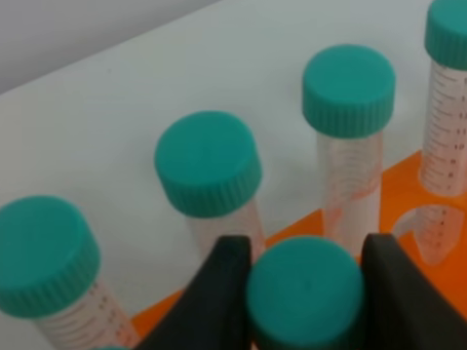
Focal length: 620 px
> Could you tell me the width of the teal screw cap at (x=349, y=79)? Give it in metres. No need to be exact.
0.02 m wide.
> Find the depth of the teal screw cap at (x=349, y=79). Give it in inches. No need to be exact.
Looks like 6 in.
